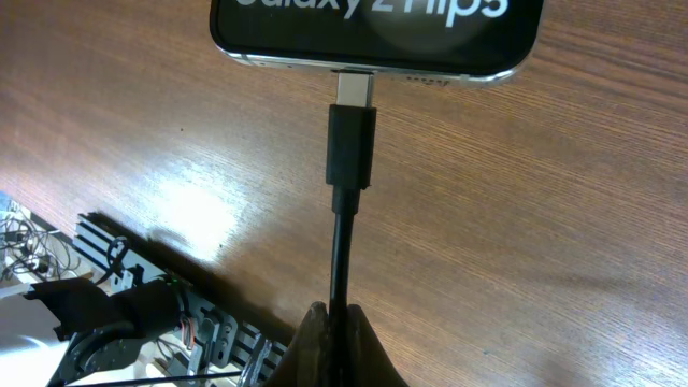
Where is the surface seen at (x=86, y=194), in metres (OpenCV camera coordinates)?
(-0.369, 0.002, 0.502)

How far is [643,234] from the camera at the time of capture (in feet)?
0.839

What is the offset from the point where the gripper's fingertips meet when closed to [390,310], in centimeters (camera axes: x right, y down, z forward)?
(4.8, 7.9, 24.2)

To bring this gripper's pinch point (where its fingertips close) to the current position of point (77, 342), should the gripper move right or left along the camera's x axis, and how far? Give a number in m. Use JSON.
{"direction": "left", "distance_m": 0.213}

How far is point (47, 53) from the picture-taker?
0.513m

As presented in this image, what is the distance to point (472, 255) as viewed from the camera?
304mm

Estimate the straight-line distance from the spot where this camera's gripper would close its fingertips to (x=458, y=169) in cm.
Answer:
23.8

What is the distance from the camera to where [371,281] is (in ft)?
1.122

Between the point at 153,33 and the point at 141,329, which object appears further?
the point at 153,33

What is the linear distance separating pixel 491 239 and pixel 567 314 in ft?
0.267

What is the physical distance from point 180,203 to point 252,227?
0.364 feet

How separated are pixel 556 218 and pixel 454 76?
0.853 feet

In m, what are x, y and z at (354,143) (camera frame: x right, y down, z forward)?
(0.003, -0.012, 0.083)

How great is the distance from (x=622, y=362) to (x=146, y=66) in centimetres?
57.3

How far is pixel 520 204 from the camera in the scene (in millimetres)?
286

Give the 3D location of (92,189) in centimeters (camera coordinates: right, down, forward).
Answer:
(-35.5, -0.4, 49.6)

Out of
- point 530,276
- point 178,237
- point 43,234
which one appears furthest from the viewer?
point 43,234

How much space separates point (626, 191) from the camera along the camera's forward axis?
258 mm

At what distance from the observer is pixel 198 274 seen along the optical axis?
1.411 feet

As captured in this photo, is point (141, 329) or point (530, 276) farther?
point (141, 329)

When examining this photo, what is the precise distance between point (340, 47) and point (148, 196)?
1.501 feet

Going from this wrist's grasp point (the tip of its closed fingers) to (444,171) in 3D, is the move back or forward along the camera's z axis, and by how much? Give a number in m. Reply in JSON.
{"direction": "forward", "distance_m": 0.213}

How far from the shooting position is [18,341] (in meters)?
0.252

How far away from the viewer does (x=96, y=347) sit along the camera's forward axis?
296mm

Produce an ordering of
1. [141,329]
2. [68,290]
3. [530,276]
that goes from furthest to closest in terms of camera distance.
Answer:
[141,329], [68,290], [530,276]

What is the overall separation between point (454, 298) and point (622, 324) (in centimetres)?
12.4
